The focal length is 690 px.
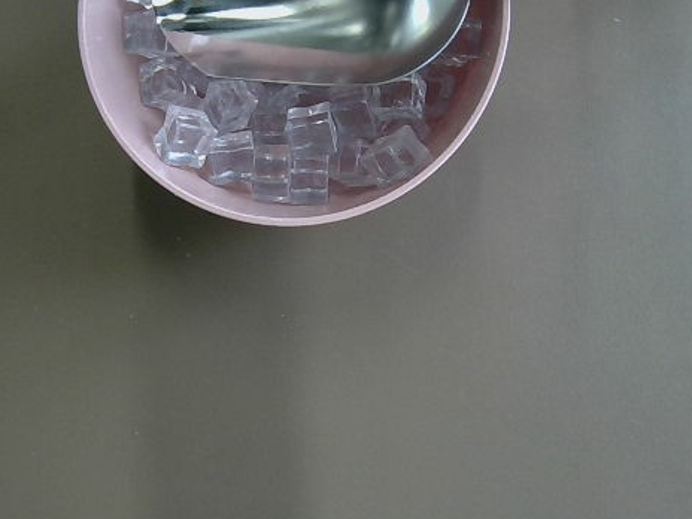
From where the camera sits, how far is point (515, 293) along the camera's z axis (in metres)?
0.398

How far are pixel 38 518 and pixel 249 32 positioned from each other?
0.303 metres

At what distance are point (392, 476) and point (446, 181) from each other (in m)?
0.172

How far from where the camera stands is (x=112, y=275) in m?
0.405

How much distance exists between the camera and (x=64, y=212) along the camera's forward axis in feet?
1.335

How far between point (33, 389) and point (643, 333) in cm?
35.4

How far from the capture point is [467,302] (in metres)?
0.399

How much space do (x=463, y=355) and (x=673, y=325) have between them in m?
0.118

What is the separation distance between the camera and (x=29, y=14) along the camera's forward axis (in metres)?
0.412

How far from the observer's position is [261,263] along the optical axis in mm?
403

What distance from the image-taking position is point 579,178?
400mm

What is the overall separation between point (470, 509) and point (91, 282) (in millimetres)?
255

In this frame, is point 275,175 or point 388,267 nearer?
point 275,175

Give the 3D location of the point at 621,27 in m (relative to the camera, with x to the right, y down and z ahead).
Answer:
(0.159, -0.135, 0.402)

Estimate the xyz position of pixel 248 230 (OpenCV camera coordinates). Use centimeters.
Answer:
(-5.8, -1.7, 40.4)

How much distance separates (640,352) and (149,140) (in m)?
0.290

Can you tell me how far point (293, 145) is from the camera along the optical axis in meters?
0.348

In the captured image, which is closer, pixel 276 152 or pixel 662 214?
pixel 276 152

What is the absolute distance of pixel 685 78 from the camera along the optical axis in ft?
1.313

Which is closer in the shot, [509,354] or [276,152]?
[276,152]

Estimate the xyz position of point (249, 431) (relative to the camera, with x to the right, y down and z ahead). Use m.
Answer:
(-0.056, 0.099, 0.399)
